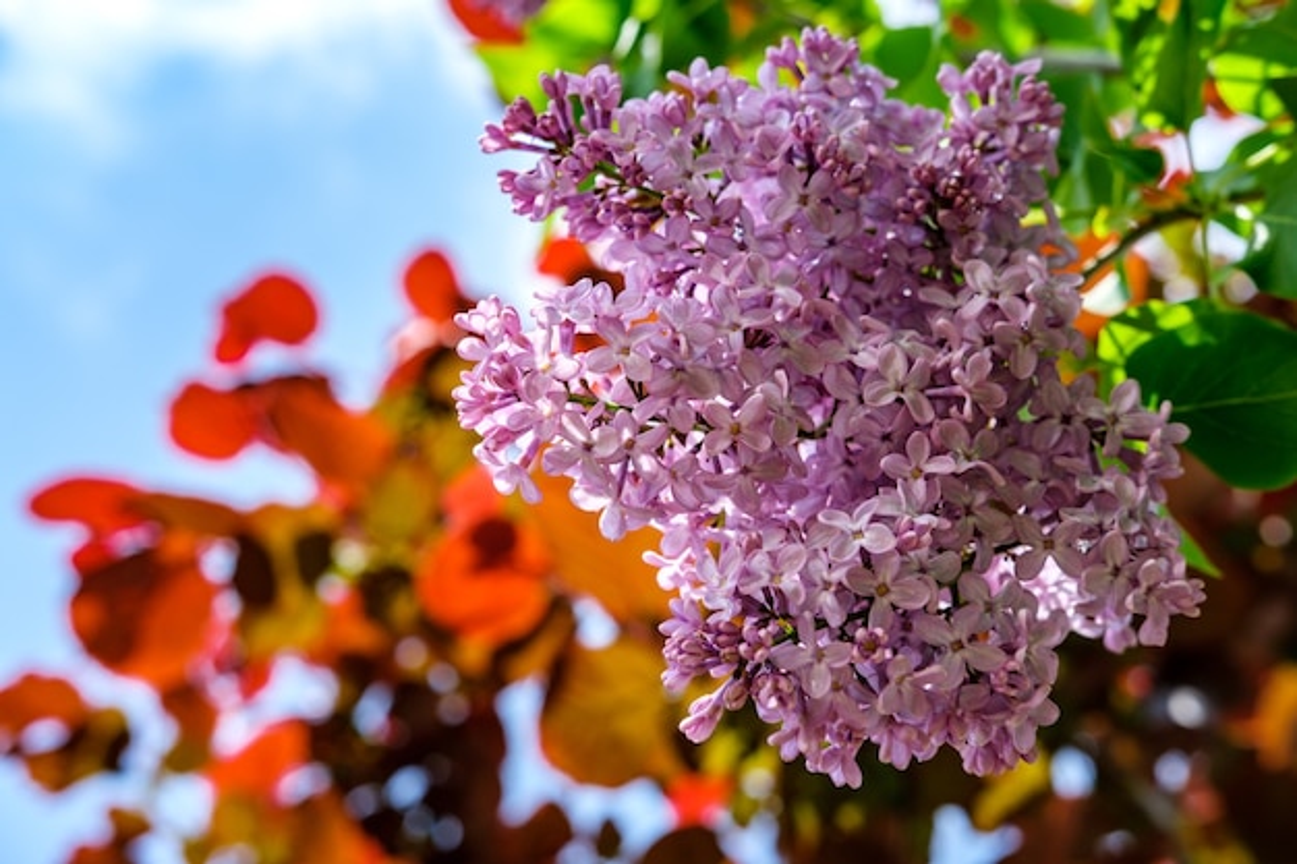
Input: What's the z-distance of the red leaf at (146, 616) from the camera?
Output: 105.0 cm
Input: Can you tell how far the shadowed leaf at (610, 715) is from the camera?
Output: 96.1 cm
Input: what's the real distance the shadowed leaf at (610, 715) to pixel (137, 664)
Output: 23.5 cm
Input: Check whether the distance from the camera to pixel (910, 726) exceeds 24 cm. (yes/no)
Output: yes
